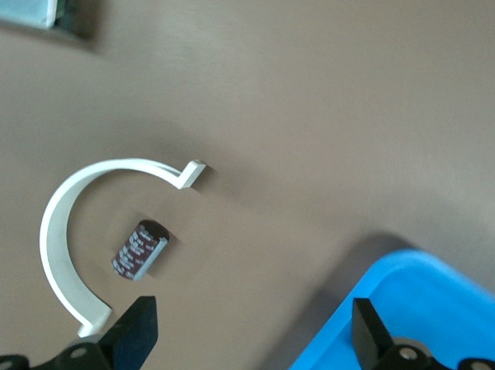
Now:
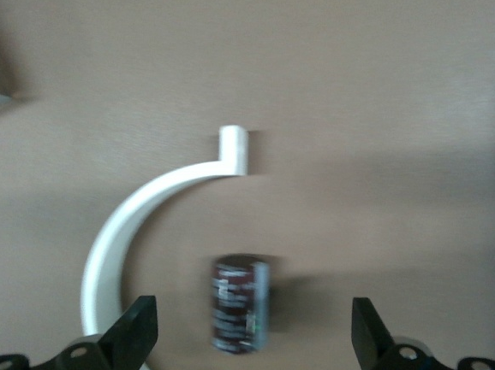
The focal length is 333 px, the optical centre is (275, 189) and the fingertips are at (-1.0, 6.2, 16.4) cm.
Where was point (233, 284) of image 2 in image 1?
[141, 241]
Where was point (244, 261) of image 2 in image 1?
[156, 233]
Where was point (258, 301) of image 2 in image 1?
[150, 257]
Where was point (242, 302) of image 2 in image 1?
[140, 253]
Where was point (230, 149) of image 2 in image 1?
[189, 171]
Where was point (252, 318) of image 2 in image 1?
[140, 263]
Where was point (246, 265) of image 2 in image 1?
[155, 236]
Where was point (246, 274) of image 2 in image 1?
[151, 241]
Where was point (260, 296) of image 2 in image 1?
[153, 255]
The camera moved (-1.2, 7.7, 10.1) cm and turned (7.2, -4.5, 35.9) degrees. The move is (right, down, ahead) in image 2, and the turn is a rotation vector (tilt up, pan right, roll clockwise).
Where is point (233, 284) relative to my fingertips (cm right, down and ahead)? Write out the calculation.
Same point in image 1: (141, 241)
Lens distortion: small
Without the rotation = (141, 241) rotated by (-7.2, 4.5, -35.9) degrees = (233, 344)
Disparity in y = 344 - 284 = 60 px
Pixels from centre = 344 - 189 = 155 px
Depth = (focal length * move down - pixels from centre * move ahead) / disparity = (333 * 7.7 - 155 * 10.1) / 60 = (2564.1 - 1565.5) / 60 = 998.6 / 60 = 16.6 cm
Right of the camera = (x - centre x) * depth / focal length = (233 - 275) * 16.6 / 333 = -2.1 cm
Down from the camera = (y - centre y) * depth / focal length = (284 - 189) * 16.6 / 333 = 4.7 cm
From the fingertips = (right, down, depth) - fingertips = (-2.1, 4.7, 16.6) - (-1.0, 6.2, 16.4) = (-1.1, -1.5, 0.2) cm
If I closed now, would that point be between the fingertips? maybe
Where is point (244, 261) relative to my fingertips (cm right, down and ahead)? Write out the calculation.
Same point in image 1: (156, 233)
Lens distortion: small
Without the rotation = (156, 233) rotated by (-7.2, 4.5, -35.9) degrees = (241, 328)
Disparity in y = 328 - 261 = 67 px
Pixels from centre = 328 - 189 = 139 px
Depth = (focal length * move down - pixels from centre * move ahead) / disparity = (333 * 7.7 - 139 * 10.1) / 67 = (2564.1 - 1403.9) / 67 = 1160.2 / 67 = 17.3 cm
Right of the camera = (x - centre x) * depth / focal length = (244 - 275) * 17.3 / 333 = -1.6 cm
Down from the camera = (y - centre y) * depth / focal length = (261 - 189) * 17.3 / 333 = 3.7 cm
From the fingertips = (right, down, depth) - fingertips = (-1.6, 3.7, 17.3) - (-1.0, 6.2, 16.4) = (-0.6, -2.5, 0.9) cm
If I closed now, would that point be between the fingertips? no
